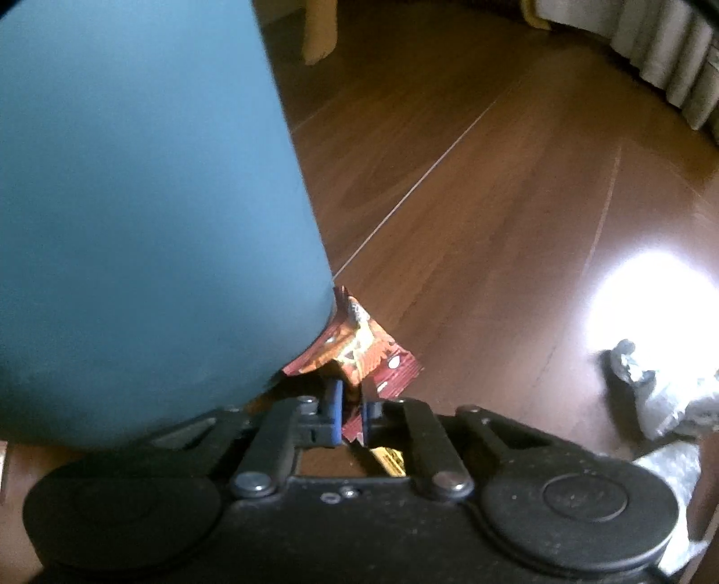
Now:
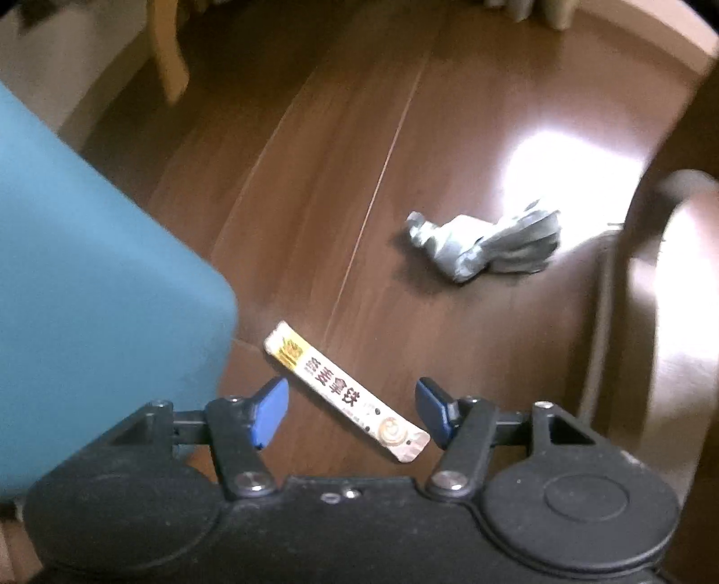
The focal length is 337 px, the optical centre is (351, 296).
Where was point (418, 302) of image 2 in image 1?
hidden
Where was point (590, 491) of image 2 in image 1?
on the gripper
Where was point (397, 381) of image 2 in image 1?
hidden
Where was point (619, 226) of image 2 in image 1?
out of view
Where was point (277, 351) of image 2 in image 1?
hidden
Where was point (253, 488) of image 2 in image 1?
on the gripper
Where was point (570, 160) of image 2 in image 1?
out of view
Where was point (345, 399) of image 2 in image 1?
hidden
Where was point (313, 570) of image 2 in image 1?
on the gripper
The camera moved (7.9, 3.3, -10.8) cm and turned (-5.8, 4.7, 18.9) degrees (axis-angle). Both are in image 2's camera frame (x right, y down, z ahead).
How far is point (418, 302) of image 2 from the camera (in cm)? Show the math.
In image 1: hidden, so can't triangulate
Depth: about 27.3 cm
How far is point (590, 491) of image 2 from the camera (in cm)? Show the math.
In image 1: it moves with the camera, so can't triangulate
Depth: about 4.2 cm
